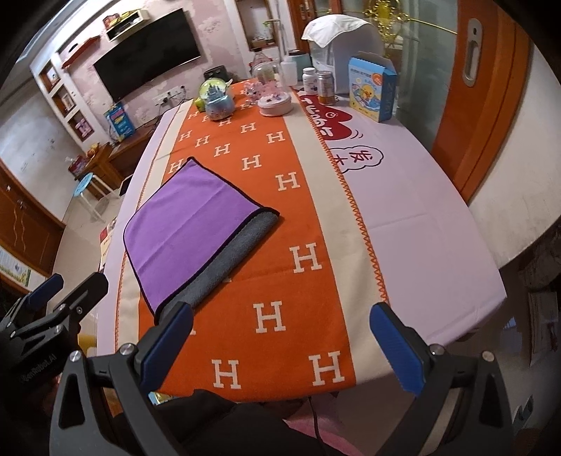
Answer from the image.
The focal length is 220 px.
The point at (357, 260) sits 32.4 cm from the camera.
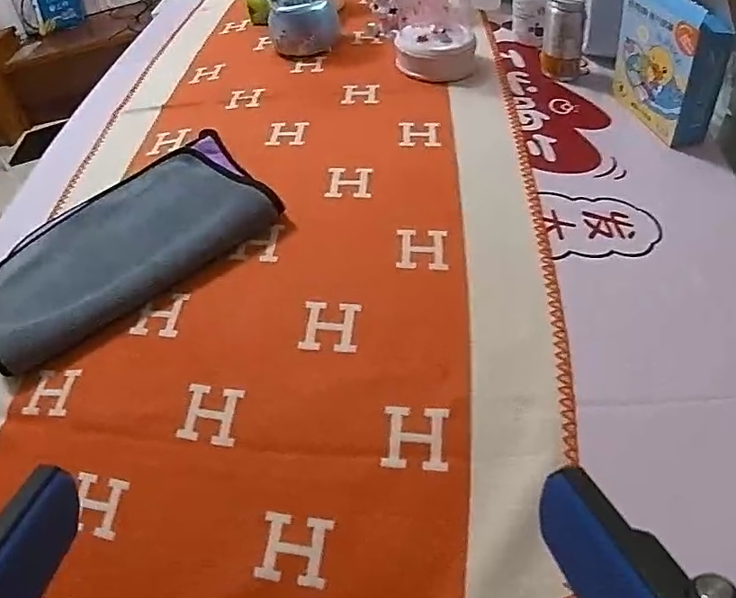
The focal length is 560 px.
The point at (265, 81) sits 69.1 cm from the camera.
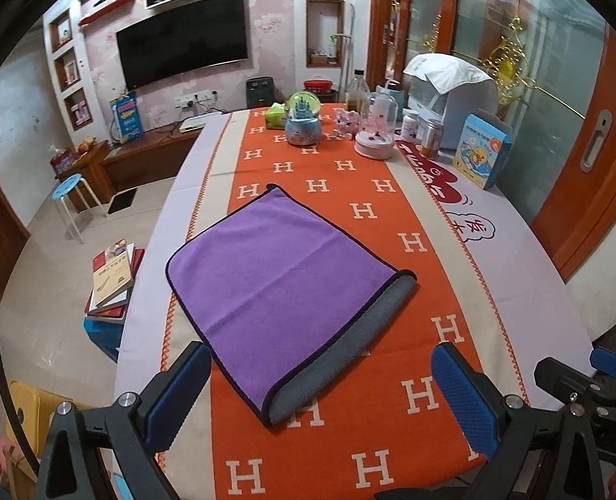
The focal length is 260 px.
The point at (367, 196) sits 53.8 cm from the camera.
